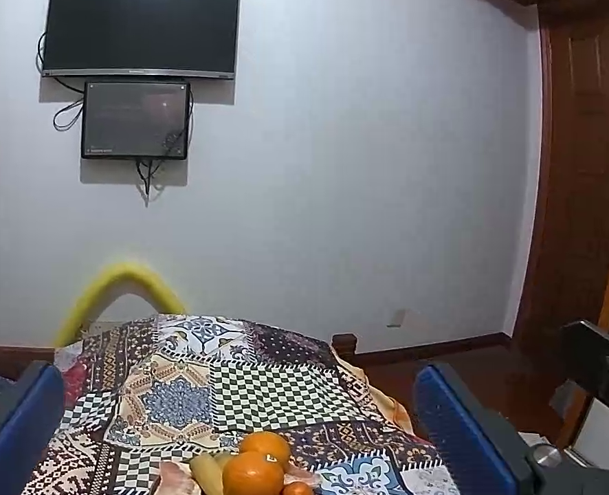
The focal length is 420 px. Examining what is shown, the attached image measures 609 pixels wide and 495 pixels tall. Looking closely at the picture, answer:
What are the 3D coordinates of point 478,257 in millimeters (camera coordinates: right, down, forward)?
(964, 54, 2191)

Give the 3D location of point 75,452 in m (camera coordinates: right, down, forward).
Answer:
(-0.293, 0.275, 0.451)

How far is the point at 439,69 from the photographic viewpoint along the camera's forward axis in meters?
1.853

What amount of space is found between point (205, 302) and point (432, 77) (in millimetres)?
1465

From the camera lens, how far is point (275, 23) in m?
1.546

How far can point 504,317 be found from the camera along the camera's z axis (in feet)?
7.861

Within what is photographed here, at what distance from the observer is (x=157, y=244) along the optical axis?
158.2 cm

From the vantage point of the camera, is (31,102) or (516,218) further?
(516,218)

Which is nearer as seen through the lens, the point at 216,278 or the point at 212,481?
the point at 212,481

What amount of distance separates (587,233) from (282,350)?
5.825ft

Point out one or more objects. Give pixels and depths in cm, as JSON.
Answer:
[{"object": "yellowish long fruit", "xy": [208, 480], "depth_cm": 43.2}, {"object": "dark television", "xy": [142, 24], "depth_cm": 130.8}, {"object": "patchwork cloth", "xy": [185, 408], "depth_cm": 65.0}]

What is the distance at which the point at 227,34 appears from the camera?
4.703 feet

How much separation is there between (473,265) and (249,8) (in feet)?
5.537

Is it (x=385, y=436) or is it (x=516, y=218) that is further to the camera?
(x=516, y=218)

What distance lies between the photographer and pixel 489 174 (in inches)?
82.35

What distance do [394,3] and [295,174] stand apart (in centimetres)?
95.2

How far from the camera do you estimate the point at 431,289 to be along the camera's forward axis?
6.958ft

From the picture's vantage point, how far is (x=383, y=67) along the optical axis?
1748 millimetres
